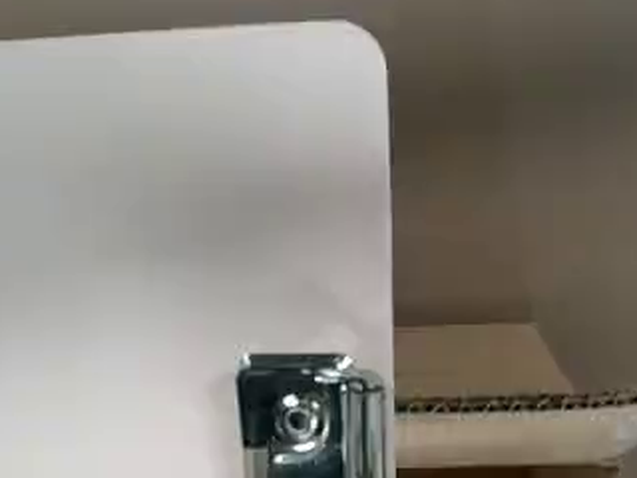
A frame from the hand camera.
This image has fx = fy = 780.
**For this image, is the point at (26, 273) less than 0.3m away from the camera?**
Yep.

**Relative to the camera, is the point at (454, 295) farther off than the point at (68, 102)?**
Yep.

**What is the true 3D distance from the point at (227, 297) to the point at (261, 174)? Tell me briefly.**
~0.024m

